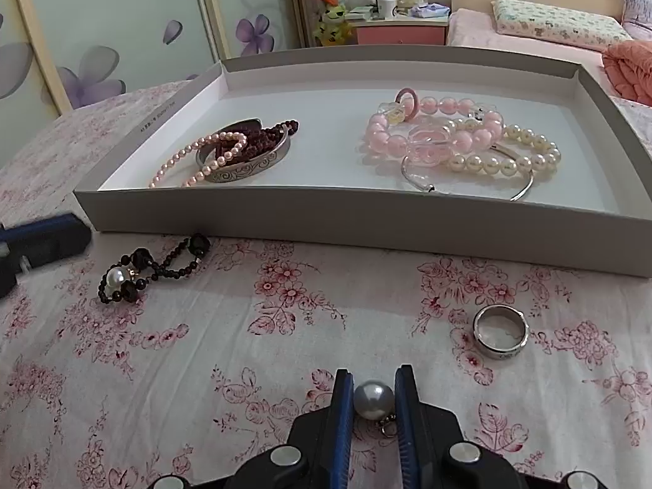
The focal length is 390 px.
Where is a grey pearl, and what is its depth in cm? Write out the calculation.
Position in the image: (374, 399)
Edge pixels: (373, 380), (373, 421)
Size in pixels = 421 − 380 = 41 px
Physical size ≈ 1.3 cm
Distance from the camera = focal length × physical size / size in pixels = 390 × 1.3 / 41 = 12.4 cm
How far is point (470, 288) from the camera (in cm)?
15.2
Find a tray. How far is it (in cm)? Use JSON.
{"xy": [376, 229], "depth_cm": 15.8}
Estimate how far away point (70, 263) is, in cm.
18.7
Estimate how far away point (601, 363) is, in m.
0.125
